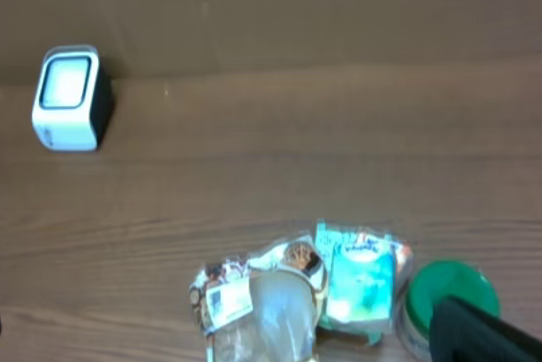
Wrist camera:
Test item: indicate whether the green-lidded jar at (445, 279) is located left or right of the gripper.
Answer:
Right, judging by the image.
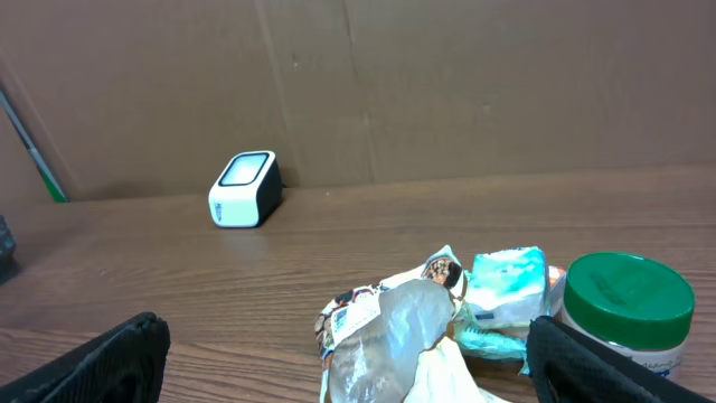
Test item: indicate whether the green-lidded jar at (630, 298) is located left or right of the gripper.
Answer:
Right, judging by the image.
